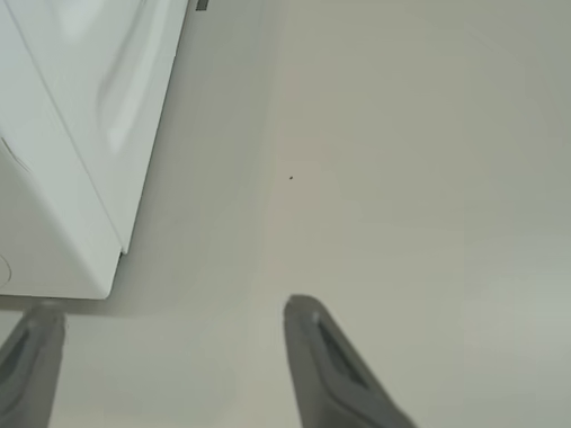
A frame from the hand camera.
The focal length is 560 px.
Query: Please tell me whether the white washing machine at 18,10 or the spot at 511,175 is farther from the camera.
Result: spot at 511,175
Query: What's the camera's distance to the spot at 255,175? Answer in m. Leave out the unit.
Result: 0.461
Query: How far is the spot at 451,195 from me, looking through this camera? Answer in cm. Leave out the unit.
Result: 44.2
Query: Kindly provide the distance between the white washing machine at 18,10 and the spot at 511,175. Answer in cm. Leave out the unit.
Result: 35.9
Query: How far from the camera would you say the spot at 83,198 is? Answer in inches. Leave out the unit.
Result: 12.7
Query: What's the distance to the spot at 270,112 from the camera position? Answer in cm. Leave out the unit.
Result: 50.4
